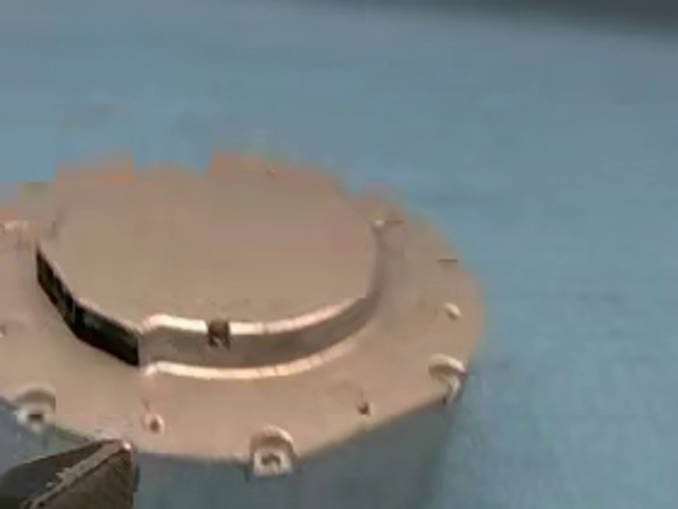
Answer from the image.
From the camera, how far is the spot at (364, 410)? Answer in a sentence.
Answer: It's 17.2 cm away.
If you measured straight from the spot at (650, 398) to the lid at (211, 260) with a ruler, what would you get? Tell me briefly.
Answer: 13.0 cm
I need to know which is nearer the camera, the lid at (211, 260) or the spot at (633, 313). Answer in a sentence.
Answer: It's the lid at (211, 260).
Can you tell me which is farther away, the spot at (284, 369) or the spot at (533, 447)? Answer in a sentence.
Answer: The more distant is the spot at (533, 447).
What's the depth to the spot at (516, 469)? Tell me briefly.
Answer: Close to 22.4 cm.
